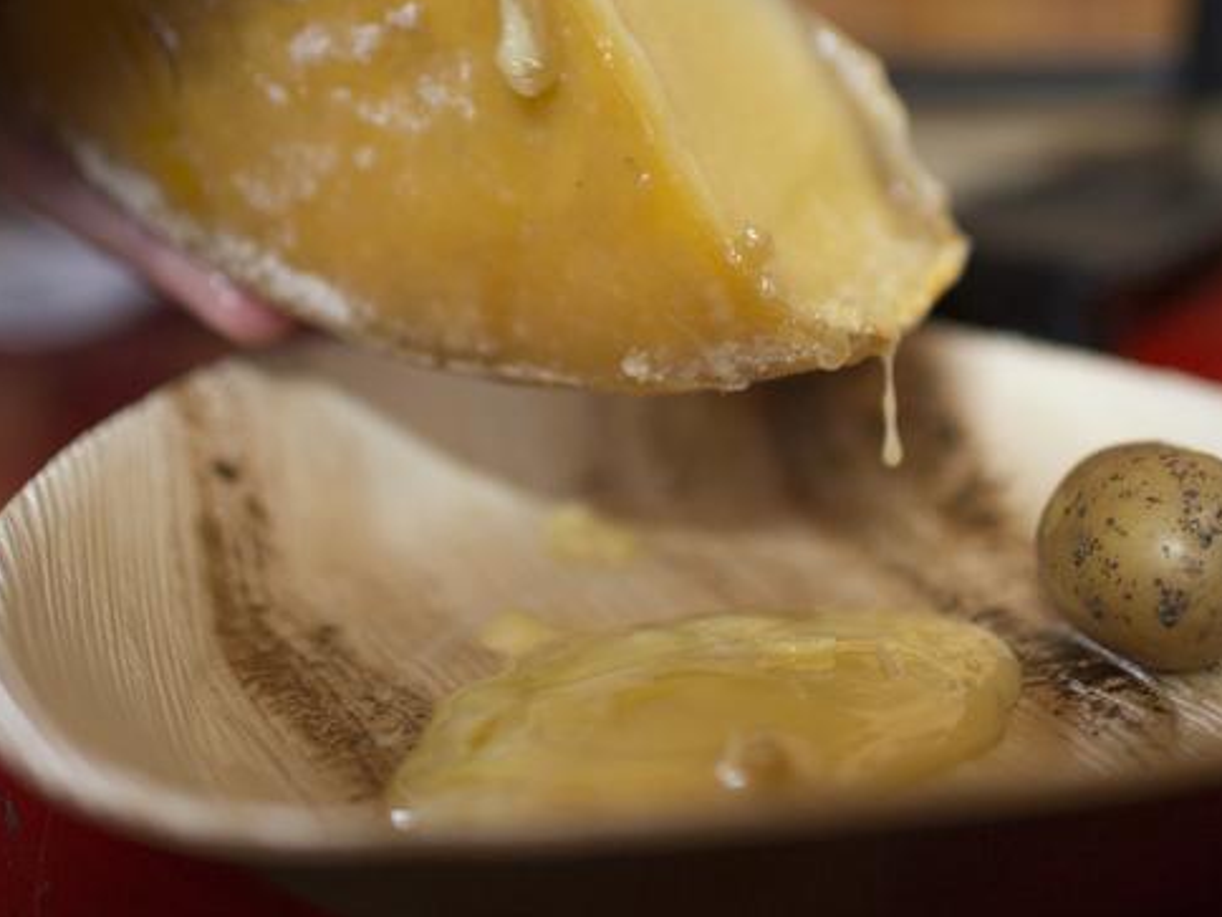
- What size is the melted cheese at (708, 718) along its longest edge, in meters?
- 0.09 m.
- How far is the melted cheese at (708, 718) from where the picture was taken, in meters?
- 0.42 m.
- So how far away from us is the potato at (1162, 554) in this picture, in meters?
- 0.45 m.
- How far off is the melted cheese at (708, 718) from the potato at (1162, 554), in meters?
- 0.08 m.
